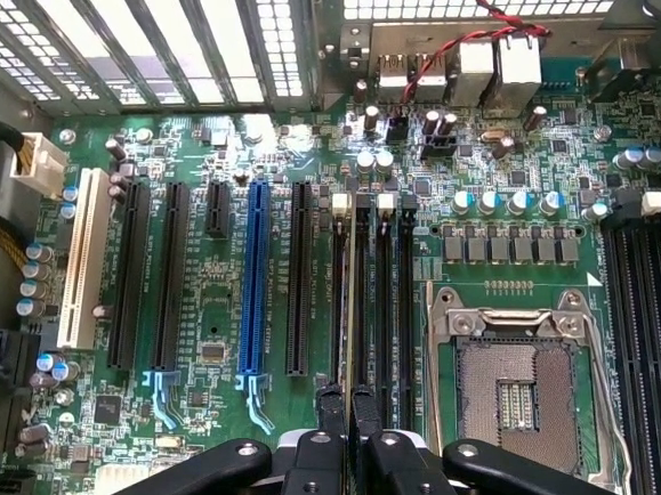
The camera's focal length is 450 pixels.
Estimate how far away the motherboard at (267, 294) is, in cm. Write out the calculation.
Real size ≈ 27.0 cm
Edge pixels: (20, 307), (611, 276)
Size in the image = √((611 - 20)² + (307 - 276)²) = 592 px
Depth = focal length · real size / size in the image = 450 · 27.0 / 592 = 20.5 cm
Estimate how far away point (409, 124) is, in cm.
22.1
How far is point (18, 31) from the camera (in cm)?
17.8
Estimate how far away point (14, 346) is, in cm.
19.6
